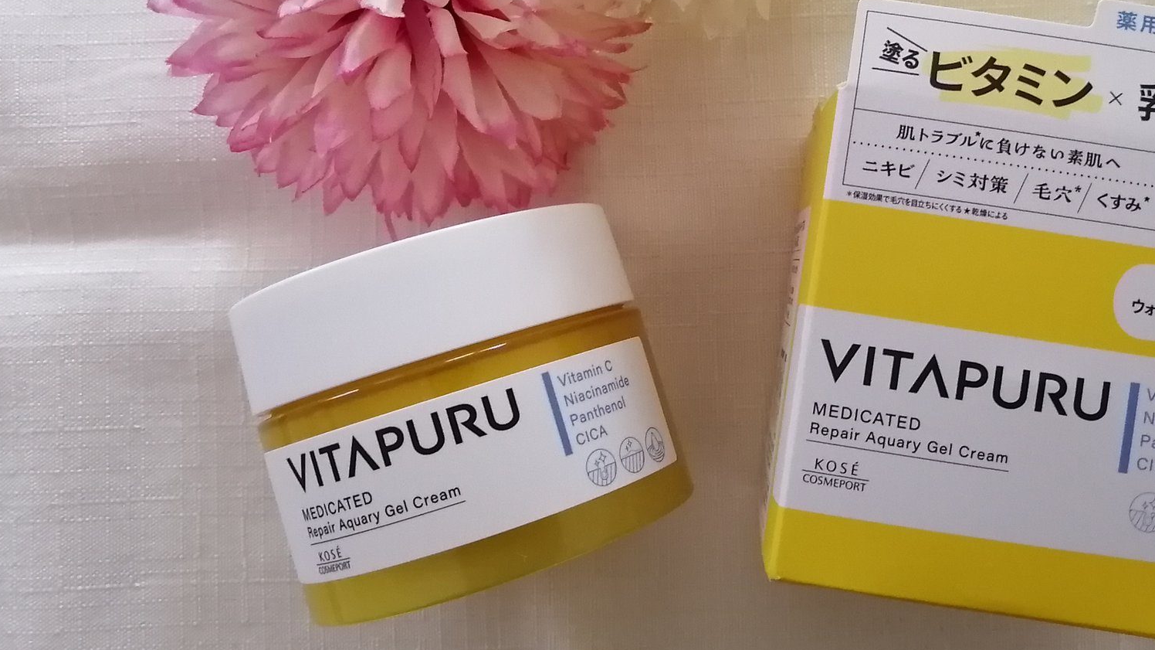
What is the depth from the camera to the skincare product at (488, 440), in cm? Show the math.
Opposite edges: (268, 469), (650, 350)
Actual size parallel to the image plane ≈ 7.4 cm
Size in pixels = √((650 - 268)² + (469 - 350)²) = 400 px
Focal length ≈ 1160 px
Distance from the camera = focal length × actual size / size in pixels = 1160 × 7.4 / 400 = 21.5 cm
